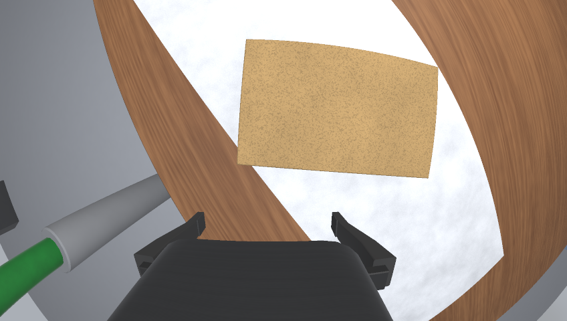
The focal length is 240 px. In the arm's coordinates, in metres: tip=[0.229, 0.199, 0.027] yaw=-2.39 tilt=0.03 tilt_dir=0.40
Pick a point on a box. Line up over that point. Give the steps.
Box: at (335, 110)
Spot straight below the gripper: (273, 190)
Gap right in the image ~ 0.055 m
Gap up in the image ~ 0.079 m
Image right, in the arm's axes = (cos(yaw), sin(yaw)) = (cos(-2.39), sin(-2.39)) = (-0.731, -0.683)
Image up, in the arm's axes = (-sin(yaw), cos(yaw)) = (0.683, -0.731)
Move = gap right * image right + gap up * image up = 0.055 * (-0.731, -0.683) + 0.079 * (0.683, -0.731) = (0.014, -0.095) m
Target = tip + move = (0.229, 0.199) + (0.014, -0.095) = (0.243, 0.104) m
Length of the move = sqrt(0.014**2 + (-0.095)**2) = 0.096 m
Lined up before moving (within 0.02 m)? 0.096 >= 0.02, so no
